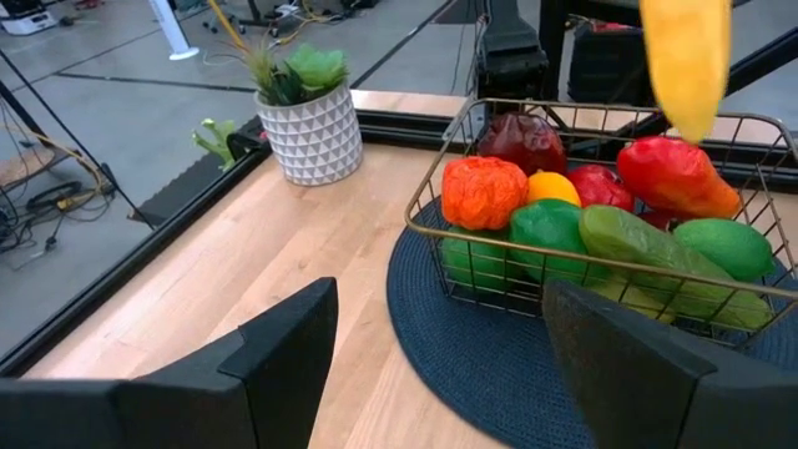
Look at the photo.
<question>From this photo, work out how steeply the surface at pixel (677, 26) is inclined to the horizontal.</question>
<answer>Around 72 degrees.</answer>
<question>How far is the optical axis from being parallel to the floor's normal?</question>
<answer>Around 48 degrees.</answer>
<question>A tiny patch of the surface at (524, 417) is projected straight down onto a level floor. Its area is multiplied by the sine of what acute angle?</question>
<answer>Around 89 degrees.</answer>
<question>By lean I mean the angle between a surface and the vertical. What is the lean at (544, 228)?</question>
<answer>Around 61 degrees.</answer>
